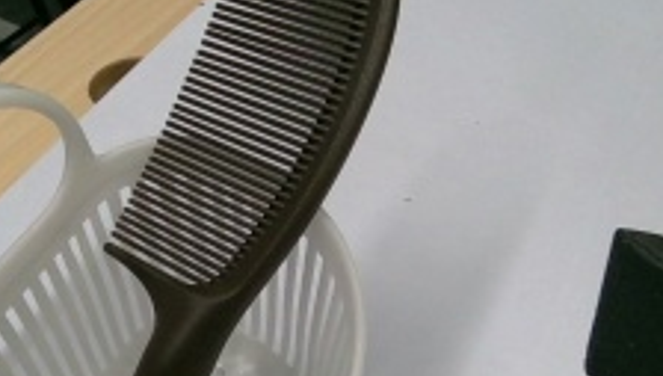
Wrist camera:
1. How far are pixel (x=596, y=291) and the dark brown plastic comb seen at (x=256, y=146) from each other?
Approx. 16.9 cm.
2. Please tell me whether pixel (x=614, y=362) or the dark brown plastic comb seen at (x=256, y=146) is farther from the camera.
The dark brown plastic comb seen at (x=256, y=146).
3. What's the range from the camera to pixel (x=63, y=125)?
Approx. 15.1 cm.
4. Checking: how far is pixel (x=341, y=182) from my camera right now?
Approx. 29.9 cm.
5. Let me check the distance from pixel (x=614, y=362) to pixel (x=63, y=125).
Approx. 12.6 cm.
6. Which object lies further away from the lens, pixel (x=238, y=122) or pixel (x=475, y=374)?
Pixel (x=475, y=374).
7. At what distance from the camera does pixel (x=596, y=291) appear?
Approx. 26.8 cm.
